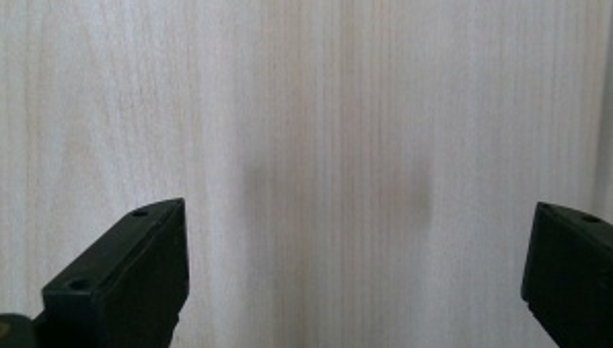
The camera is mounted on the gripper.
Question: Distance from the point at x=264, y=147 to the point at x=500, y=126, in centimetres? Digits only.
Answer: 7.1

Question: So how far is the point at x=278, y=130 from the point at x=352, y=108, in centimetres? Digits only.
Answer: 2.3

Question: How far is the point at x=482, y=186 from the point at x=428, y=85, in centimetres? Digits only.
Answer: 3.5

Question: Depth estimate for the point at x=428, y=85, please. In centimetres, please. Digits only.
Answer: 13.1

